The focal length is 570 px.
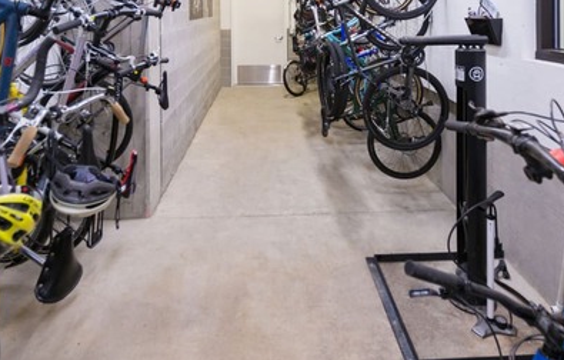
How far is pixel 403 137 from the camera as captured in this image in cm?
388

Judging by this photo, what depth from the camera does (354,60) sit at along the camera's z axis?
431 cm

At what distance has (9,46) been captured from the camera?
1.87 m

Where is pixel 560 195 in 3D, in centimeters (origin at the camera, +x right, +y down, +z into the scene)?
(113, 6, 228)

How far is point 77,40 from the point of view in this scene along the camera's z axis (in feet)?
8.69

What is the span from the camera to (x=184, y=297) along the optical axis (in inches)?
103

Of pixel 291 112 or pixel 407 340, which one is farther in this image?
pixel 291 112

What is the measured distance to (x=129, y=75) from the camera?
2901 mm

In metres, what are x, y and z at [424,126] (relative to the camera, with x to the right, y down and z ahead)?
(1.02, -0.38, 4.00)

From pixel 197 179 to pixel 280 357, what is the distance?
2.47 m

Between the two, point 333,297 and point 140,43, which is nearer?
point 333,297

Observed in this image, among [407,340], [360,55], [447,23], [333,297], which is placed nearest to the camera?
[407,340]

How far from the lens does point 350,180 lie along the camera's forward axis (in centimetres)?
432

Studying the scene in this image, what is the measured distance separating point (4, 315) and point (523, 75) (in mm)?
2497

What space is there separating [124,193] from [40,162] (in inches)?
16.5

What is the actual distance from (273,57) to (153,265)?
788 centimetres

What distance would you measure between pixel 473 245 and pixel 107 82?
2.02 metres

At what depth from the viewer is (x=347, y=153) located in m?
5.11

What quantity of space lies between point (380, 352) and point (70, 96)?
6.20 feet

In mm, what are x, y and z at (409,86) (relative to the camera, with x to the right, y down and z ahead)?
(847, -624, 3721)

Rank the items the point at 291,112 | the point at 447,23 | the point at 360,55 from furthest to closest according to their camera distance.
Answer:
the point at 291,112
the point at 360,55
the point at 447,23

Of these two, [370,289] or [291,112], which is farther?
[291,112]

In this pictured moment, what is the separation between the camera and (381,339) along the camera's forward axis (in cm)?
223
